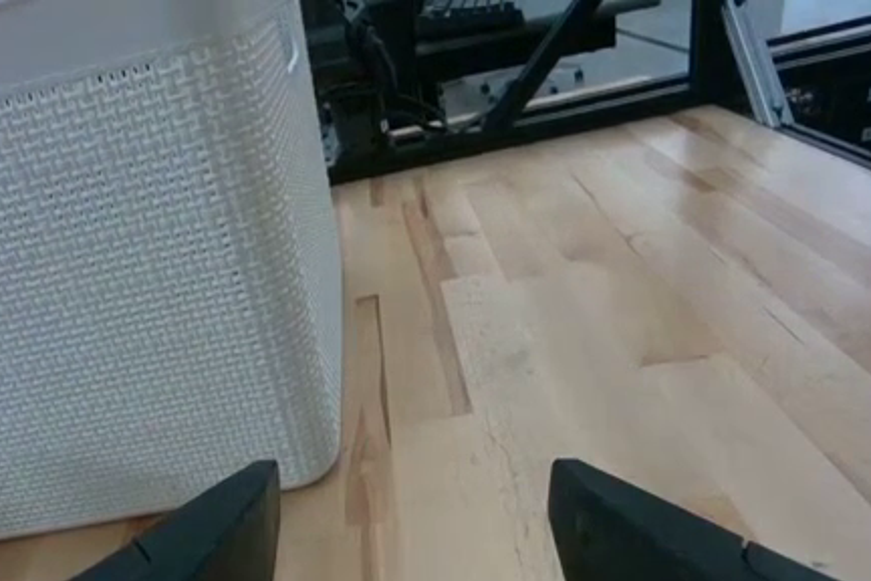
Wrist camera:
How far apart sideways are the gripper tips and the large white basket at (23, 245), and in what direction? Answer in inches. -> 5.5 inches left
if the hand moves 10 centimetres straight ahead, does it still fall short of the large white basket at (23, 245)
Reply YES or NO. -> YES
